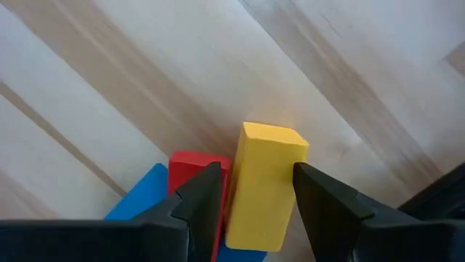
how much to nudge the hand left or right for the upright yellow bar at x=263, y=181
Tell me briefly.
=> About 0.002 m to the right.
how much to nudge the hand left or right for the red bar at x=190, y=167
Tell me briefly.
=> About 0.031 m to the left.
